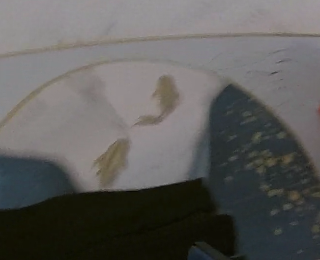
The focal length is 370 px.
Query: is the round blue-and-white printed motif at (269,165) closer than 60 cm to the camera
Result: yes
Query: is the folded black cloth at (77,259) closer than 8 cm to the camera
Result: no
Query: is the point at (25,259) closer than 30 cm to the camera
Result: yes
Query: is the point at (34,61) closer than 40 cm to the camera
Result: yes
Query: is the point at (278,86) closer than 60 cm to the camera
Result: yes
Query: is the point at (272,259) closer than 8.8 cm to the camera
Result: no
